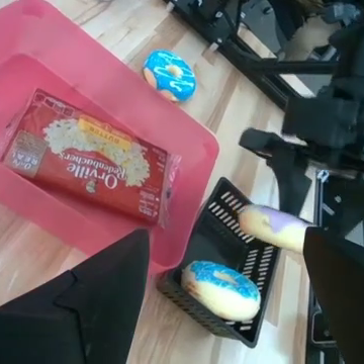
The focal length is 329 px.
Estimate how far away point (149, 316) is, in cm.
31.9
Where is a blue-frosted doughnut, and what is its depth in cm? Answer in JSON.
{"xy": [222, 286], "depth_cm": 30.9}
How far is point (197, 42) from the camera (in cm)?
61.2
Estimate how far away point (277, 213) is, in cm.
28.4
